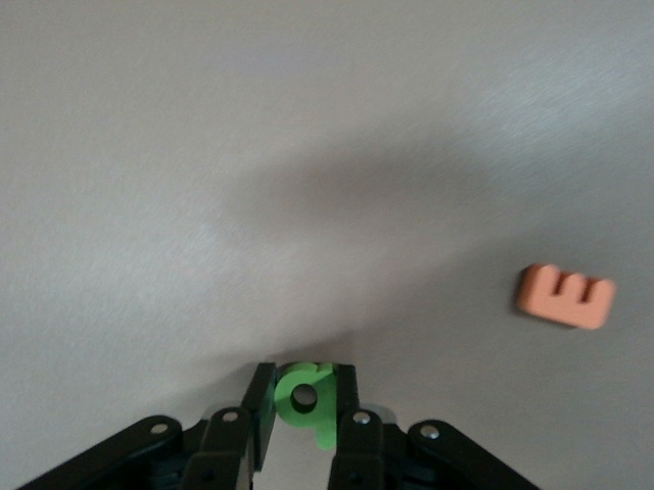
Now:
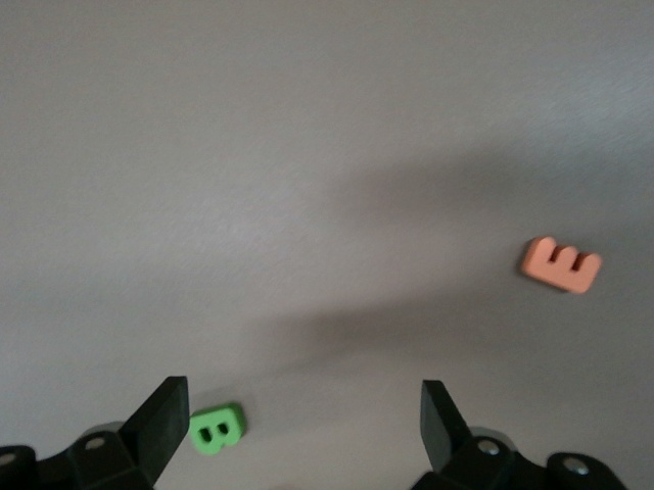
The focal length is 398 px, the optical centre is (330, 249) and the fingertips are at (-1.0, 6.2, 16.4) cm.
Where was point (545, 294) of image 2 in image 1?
[551, 335]
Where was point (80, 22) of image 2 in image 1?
out of view
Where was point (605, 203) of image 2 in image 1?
[609, 214]
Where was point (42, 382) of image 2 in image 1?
out of view
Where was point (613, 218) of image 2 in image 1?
[620, 233]
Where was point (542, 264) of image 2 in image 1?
[545, 299]
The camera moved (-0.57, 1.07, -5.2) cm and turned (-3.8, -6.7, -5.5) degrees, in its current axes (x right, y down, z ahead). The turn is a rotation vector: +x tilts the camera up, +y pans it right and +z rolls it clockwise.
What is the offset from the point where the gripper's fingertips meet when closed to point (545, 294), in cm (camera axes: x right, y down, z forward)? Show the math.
Same point in image 1: (551, 335)
Lens distortion: small
With the camera's turn undone = (551, 335) rotated by (3.8, 6.7, 5.5) degrees = (604, 337)
Disparity in x = 604 - 545 = 59 px
Pixels from centre = 604 - 330 = 274 px
Depth = (focal length × move right - pixels from centre × move ahead) / disparity = (398 × (-0.57) - 274 × (-5.2)) / 59 = (-226.86 - (-1424.8)) / 59 = 1197.94 / 59 = 20.3 cm
Right of the camera = (x - centre x) × depth / focal length = (545 - 330) × 20.3 / 398 = 11.0 cm
Down from the camera = (y - centre y) × depth / focal length = (294 - 249) × 20.3 / 398 = 2.3 cm
Offset = (right, down, depth) - fingertips = (11.0, 2.3, 20.3) - (-1.0, 6.2, 16.4) = (12.0, -3.9, 3.9) cm
Is that point where the fingertips would close? no
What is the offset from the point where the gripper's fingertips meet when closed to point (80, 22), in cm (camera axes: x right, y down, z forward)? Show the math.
Same point in image 1: out of view, so can't triangulate
Estimated depth ≈ 21.5 cm
Right of the camera ≈ -13.7 cm
Down from the camera ≈ -12.4 cm
Offset = (right, down, depth) - fingertips = (-13.7, -12.4, 21.5) - (-1.0, 6.2, 16.4) = (-12.7, -18.6, 5.1) cm
Is that point where the fingertips would close? no
